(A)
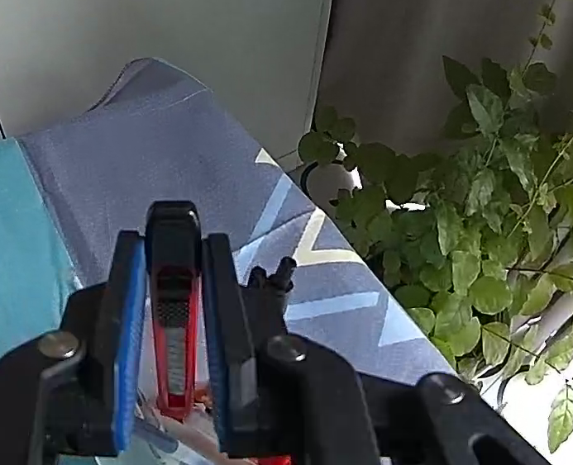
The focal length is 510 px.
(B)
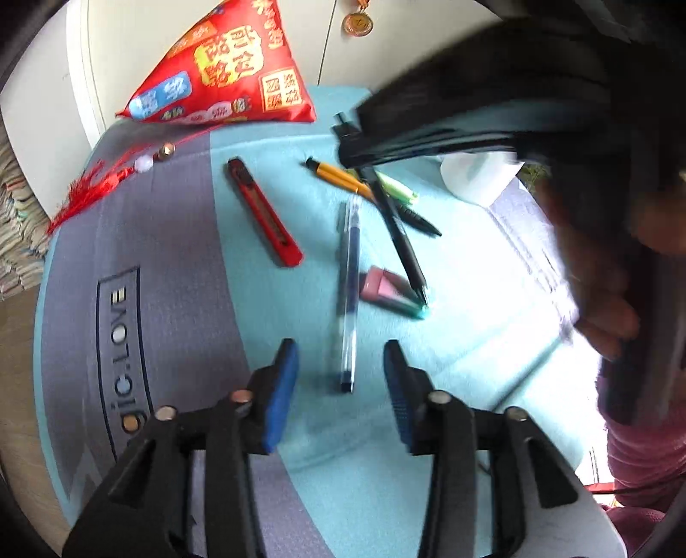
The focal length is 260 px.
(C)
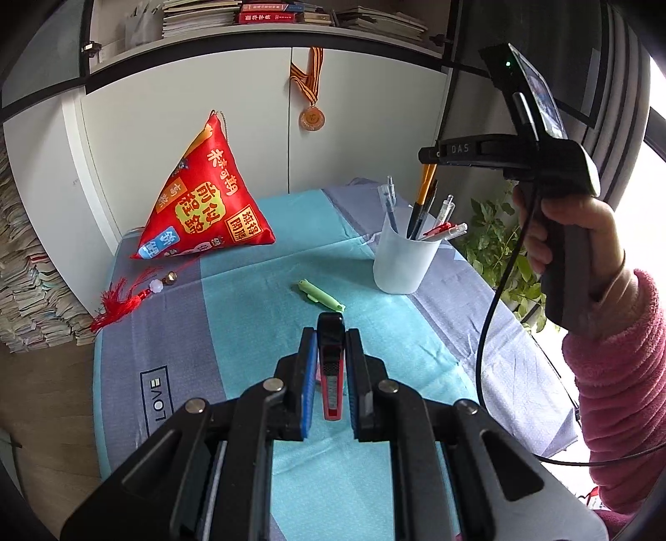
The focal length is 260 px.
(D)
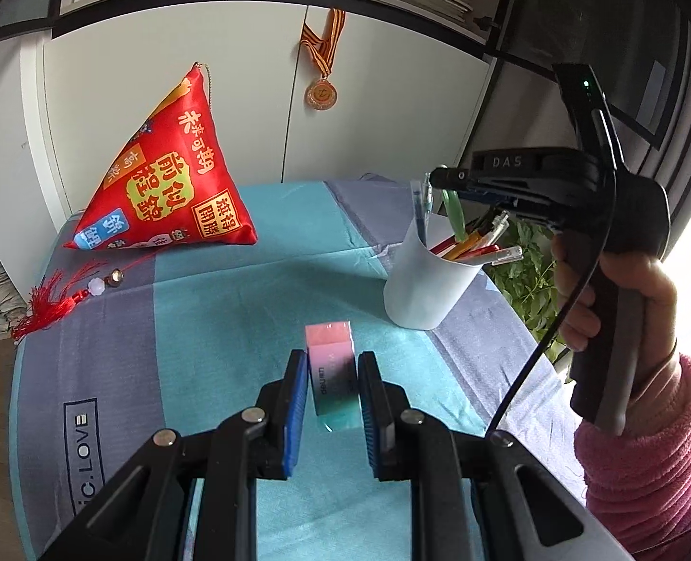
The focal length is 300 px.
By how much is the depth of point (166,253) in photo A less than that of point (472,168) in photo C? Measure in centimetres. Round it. 63 cm
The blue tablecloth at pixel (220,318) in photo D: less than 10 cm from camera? nope
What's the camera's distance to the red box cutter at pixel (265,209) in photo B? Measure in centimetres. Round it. 18 cm
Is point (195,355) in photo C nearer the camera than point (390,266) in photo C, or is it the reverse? point (195,355) in photo C
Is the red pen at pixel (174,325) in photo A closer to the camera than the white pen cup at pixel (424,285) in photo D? yep
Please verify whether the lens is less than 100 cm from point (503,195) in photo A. yep
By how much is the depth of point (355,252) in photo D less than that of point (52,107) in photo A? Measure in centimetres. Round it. 23 cm
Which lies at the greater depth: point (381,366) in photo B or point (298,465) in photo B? point (381,366) in photo B
